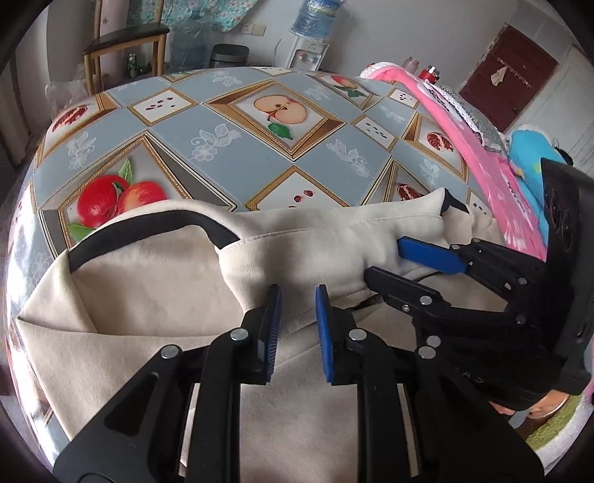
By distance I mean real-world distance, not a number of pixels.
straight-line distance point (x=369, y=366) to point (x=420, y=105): 525 millimeters
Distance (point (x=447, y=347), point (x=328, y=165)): 190 millimeters
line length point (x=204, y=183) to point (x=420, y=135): 361 millimeters
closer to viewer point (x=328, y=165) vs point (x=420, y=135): Point (x=328, y=165)
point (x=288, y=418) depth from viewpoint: 91 millimeters
